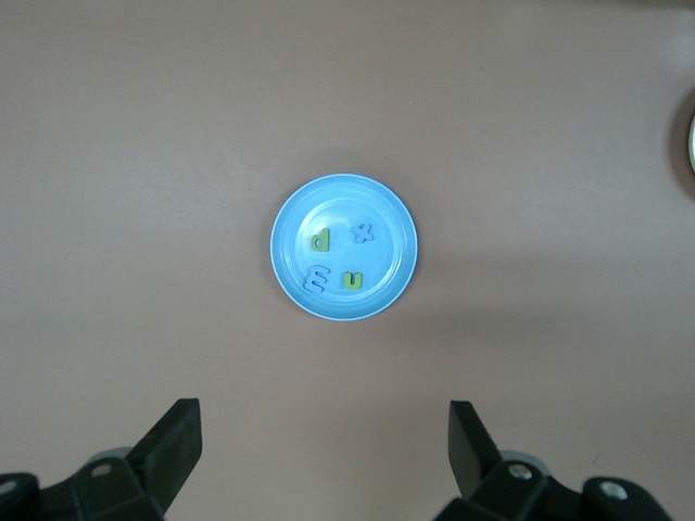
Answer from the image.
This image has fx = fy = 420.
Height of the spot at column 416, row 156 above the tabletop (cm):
0.0
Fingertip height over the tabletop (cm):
44.1
